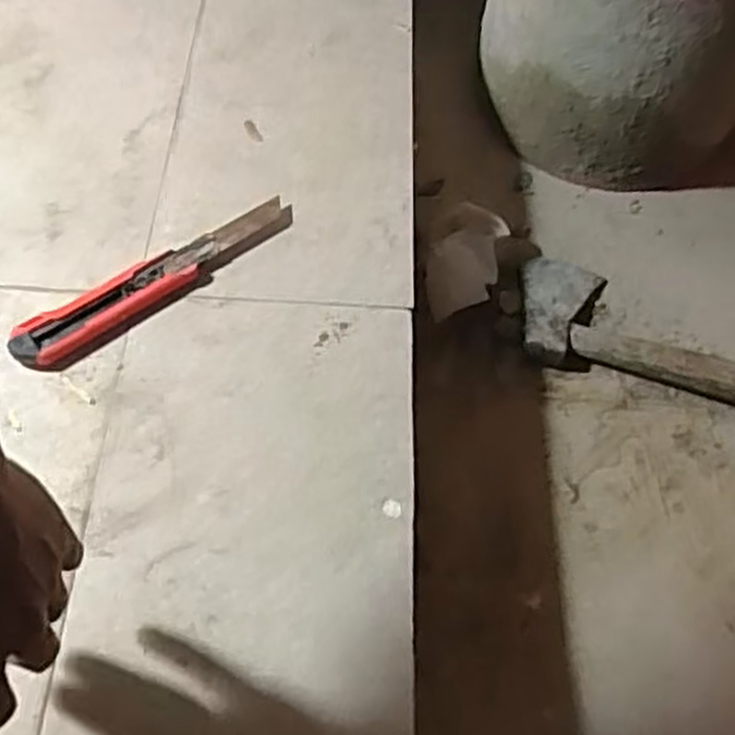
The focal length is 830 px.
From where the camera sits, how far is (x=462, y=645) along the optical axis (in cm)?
61.6

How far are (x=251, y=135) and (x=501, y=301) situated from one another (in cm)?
26.2

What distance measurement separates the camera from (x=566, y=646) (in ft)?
2.01

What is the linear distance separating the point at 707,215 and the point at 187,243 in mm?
524

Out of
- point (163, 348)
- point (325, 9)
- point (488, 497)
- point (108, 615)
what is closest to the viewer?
point (108, 615)

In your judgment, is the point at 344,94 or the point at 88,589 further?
the point at 344,94

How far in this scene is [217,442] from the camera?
1.779ft

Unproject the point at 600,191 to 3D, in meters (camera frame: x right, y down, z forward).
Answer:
(0.234, -0.179, 0.823)

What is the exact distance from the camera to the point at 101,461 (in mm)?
533

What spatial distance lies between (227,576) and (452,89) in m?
0.55

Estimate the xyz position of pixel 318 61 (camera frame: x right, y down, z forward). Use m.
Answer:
(-0.044, -0.274, 0.705)

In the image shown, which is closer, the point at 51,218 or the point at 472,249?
the point at 51,218

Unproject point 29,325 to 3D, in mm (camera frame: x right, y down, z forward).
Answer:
(-228, -30, 555)

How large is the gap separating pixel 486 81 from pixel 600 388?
331 millimetres

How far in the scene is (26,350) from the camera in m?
0.55

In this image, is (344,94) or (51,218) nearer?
(51,218)

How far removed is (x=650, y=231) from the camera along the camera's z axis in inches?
31.78

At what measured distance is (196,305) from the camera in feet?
1.92

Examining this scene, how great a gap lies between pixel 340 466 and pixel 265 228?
0.19m

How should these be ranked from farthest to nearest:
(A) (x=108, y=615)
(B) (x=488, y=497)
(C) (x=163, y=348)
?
(B) (x=488, y=497), (C) (x=163, y=348), (A) (x=108, y=615)

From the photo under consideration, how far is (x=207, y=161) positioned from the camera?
640mm

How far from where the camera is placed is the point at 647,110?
71.1 centimetres

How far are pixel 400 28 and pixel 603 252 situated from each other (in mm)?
289
